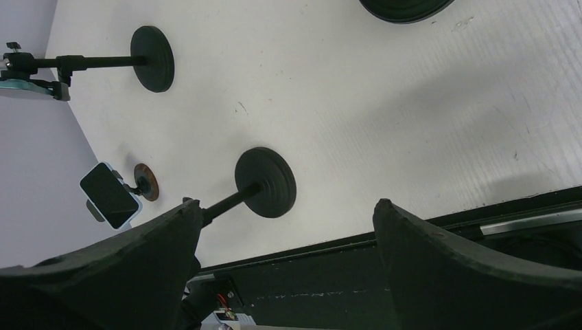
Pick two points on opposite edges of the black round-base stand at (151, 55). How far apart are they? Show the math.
True size ≈ 10.9 cm
Endpoints: (146, 26), (159, 91)
Size in the image = sqrt((159 - 146)^2 + (91 - 26)^2) = 66 px
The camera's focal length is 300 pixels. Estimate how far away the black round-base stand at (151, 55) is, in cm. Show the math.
Distance from the camera = focal length * true size / size in the image = 300 * 10.9 / 66 = 49.5 cm
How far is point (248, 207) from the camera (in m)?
0.493
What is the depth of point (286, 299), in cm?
53.1
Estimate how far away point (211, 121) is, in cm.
49.8
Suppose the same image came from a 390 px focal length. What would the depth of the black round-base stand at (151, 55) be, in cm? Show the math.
Distance from the camera = focal length * true size / size in the image = 390 * 10.9 / 66 = 64.4 cm
